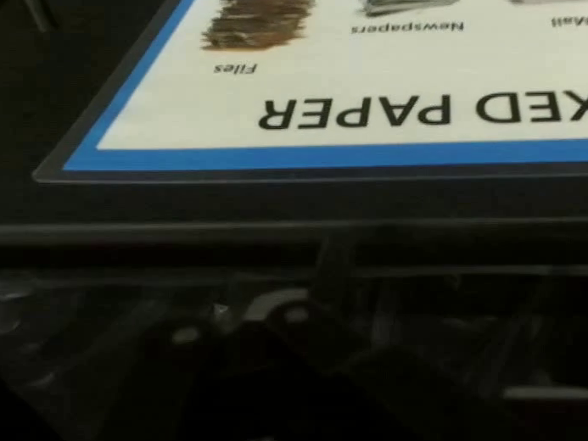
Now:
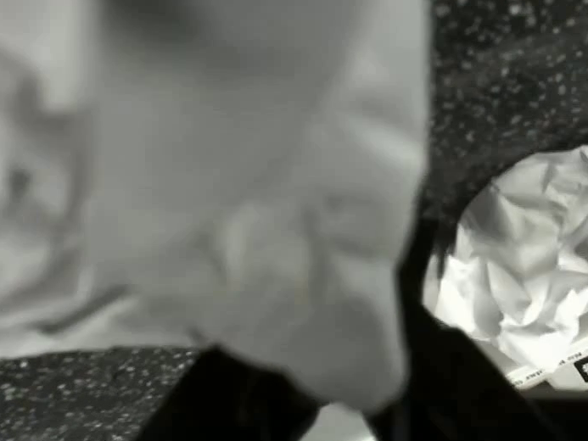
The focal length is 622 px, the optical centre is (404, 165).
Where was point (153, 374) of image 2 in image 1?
out of view
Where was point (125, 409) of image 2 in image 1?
out of view
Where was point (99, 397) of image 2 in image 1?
out of view
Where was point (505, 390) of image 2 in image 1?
on the gripper
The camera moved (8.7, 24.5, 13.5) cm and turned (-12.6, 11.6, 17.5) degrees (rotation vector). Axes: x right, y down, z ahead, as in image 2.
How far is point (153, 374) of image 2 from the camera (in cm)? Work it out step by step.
Same point in image 1: out of view, so can't triangulate
Estimated depth ~ 19.0 cm
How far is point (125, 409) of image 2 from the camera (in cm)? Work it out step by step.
Same point in image 1: out of view, so can't triangulate
Estimated depth ~ 20.3 cm
